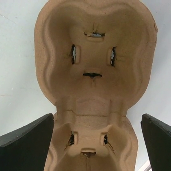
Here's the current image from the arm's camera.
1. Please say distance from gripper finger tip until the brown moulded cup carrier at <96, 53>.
~2.8 in
